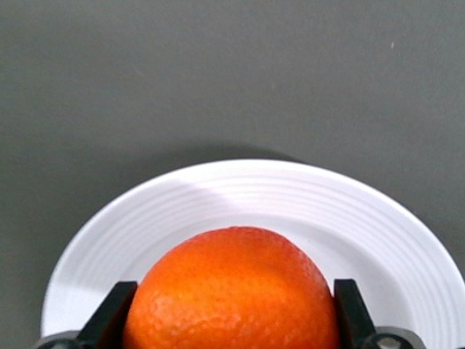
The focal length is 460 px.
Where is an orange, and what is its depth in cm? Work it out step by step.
Location: (232, 330)
Edges: (126, 325), (336, 325)
Apparent size = 336 − 126 = 210 px
True size ≈ 6.0 cm
Depth = focal length × true size / apparent size = 460 × 6.0 / 210 = 13.1 cm
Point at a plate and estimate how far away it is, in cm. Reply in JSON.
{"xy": [353, 230], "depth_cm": 21.7}
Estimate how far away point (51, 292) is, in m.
0.213
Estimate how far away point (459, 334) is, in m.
0.225
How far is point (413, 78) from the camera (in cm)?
22.3
